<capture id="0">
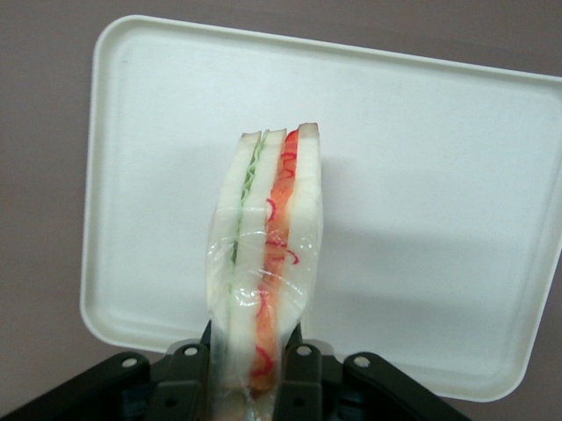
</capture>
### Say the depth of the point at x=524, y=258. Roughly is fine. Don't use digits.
Twenty-eight centimetres.

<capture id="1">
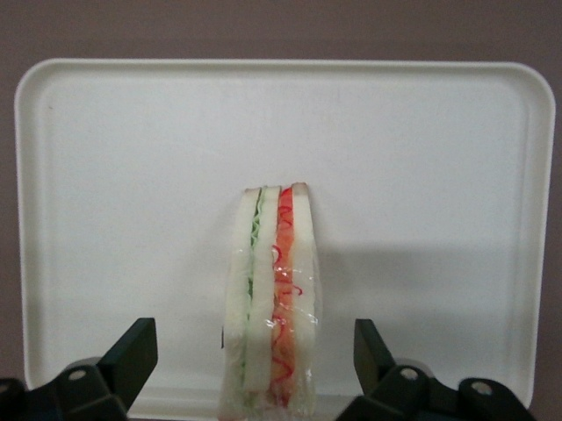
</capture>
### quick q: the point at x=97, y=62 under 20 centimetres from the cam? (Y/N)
N.

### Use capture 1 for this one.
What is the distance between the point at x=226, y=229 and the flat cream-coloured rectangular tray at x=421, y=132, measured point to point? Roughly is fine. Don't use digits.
Sixteen centimetres.

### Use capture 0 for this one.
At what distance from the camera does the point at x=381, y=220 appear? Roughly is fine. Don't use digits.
Twenty-eight centimetres.

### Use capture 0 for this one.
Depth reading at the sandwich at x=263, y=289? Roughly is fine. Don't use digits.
Fourteen centimetres.

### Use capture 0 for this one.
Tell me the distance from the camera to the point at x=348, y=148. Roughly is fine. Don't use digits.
Twenty-seven centimetres.

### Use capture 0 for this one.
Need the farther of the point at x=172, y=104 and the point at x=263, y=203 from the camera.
The point at x=172, y=104.

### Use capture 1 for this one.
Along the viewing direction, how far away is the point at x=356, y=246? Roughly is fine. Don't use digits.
Twenty-five centimetres.

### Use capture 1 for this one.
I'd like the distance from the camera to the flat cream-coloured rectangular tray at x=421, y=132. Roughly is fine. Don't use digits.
Twenty-four centimetres.

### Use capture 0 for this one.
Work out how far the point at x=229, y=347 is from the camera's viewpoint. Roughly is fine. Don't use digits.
Thirteen centimetres.

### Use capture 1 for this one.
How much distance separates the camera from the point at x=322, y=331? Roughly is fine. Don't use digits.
Twenty-six centimetres.

